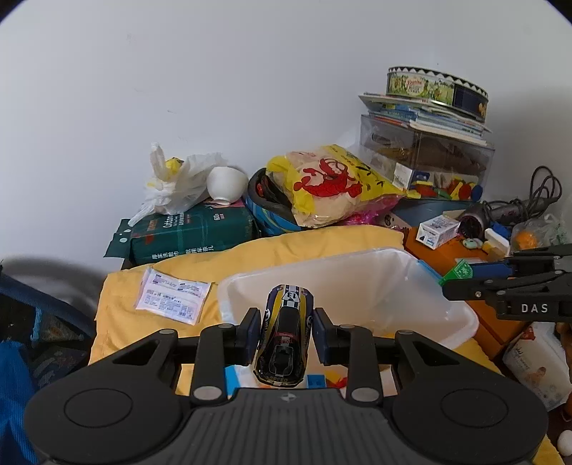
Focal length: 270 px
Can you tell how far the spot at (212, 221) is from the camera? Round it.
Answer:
approx. 21 inches
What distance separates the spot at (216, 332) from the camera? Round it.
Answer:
approx. 4 inches
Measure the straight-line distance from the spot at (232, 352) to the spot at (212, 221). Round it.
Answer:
approx. 19 inches
